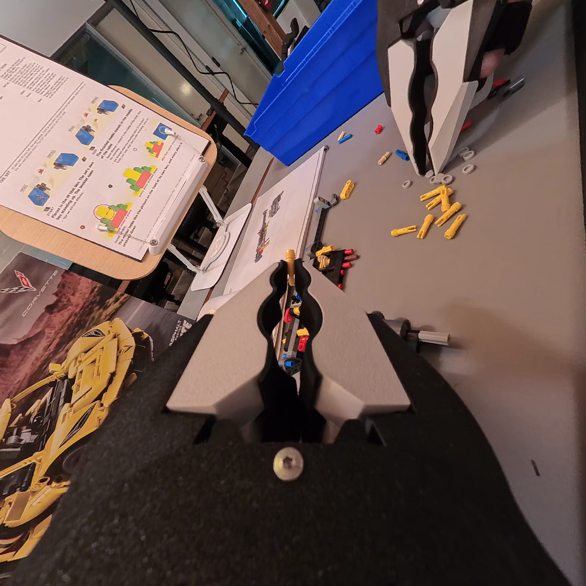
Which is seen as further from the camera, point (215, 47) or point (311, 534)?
point (215, 47)

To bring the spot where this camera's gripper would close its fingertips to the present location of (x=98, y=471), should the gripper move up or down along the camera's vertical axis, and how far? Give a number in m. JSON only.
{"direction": "down", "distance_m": 0.052}

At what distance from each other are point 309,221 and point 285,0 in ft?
18.576

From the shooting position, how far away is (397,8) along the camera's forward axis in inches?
7.11

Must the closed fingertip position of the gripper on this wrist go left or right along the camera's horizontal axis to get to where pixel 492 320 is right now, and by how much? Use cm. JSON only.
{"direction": "right", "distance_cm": 11.6}

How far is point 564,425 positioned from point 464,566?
11.6cm

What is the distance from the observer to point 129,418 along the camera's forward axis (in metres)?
0.061

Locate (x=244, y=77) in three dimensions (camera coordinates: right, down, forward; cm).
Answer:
(-89.7, -402.0, 459.0)

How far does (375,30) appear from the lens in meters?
0.300

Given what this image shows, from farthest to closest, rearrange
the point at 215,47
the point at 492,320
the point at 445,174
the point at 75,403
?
the point at 215,47 → the point at 75,403 → the point at 445,174 → the point at 492,320

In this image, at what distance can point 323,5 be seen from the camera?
4.182 m

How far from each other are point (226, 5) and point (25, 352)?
6634mm

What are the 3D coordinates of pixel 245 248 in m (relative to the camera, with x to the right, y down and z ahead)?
(-0.090, -0.084, 0.470)

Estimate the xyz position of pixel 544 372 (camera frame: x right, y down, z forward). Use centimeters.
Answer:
(12.1, 3.8, 11.9)

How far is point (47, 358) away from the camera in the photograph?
312 millimetres

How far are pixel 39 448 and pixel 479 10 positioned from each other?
0.554m

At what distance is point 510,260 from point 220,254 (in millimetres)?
515

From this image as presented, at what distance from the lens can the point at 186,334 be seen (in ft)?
0.283

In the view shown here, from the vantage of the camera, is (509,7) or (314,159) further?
(314,159)

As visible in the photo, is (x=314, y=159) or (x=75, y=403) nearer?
(x=75, y=403)

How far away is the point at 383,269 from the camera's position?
21.6 centimetres

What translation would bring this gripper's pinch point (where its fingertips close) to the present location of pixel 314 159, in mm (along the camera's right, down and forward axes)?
(38, -215, 270)

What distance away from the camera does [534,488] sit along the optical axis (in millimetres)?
105

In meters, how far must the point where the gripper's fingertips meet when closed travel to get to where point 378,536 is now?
0.125

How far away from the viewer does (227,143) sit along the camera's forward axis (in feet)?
7.470

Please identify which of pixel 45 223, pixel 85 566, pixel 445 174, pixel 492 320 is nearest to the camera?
pixel 85 566

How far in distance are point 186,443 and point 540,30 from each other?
1.252 feet
